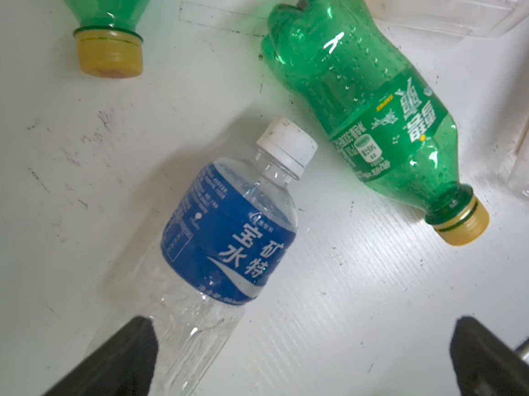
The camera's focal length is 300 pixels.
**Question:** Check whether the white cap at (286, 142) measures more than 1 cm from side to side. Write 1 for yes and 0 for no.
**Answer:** 1

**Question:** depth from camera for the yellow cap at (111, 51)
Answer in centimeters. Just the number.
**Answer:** 15.7

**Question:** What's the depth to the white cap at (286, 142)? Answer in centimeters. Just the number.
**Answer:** 16.2

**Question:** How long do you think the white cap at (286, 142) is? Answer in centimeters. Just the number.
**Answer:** 2.8

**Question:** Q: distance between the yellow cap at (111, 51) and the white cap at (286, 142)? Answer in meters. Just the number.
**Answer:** 0.100

